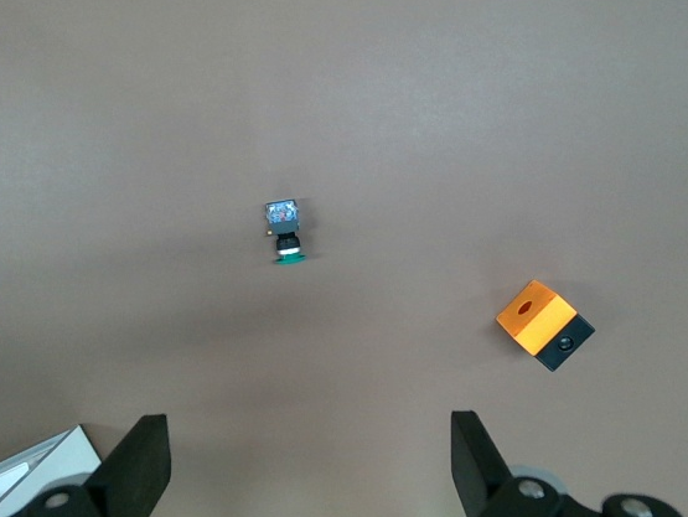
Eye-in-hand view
distance camera to the spot at [520, 471] = 0.674 m
dist the spot at [368, 57] to the spot at [433, 56] = 0.077 m
distance from camera to the spot at [433, 56] = 0.564 m
the spot at [381, 378] to the spot at [520, 471] straight line = 0.240 m
the spot at [381, 378] camera distance = 0.651 m
range the spot at [272, 151] to the spot at [610, 406] = 0.565 m
